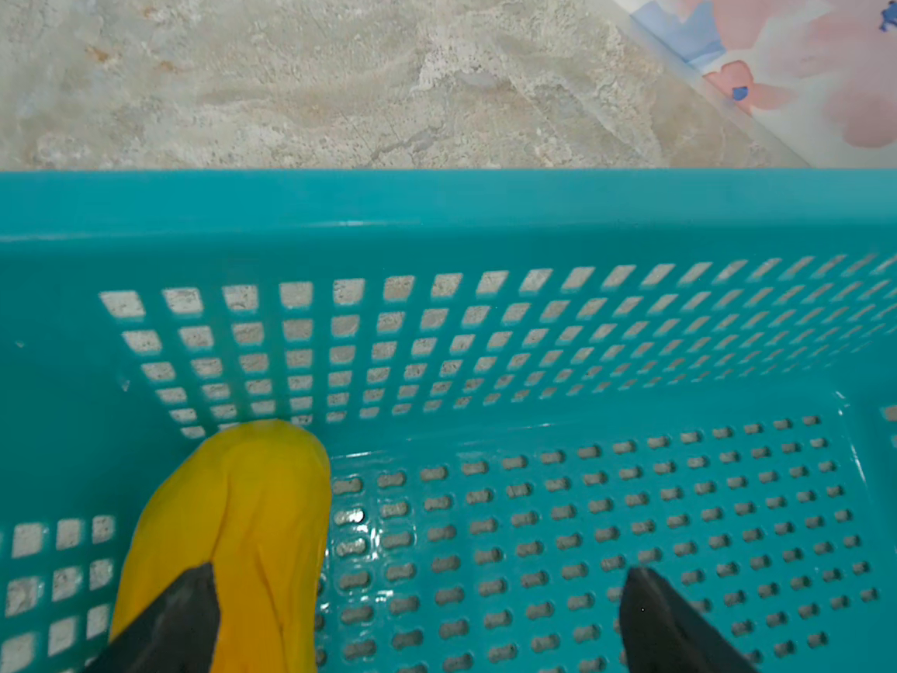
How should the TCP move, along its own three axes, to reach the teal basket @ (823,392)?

right 172 millimetres / down 48 millimetres / forward 118 millimetres

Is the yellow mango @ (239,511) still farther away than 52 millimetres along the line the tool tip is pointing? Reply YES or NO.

NO

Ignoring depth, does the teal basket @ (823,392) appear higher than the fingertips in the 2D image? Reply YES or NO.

YES

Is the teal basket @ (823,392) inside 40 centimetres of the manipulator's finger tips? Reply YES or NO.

YES

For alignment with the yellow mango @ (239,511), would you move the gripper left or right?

left

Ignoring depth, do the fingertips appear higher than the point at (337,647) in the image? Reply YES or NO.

YES

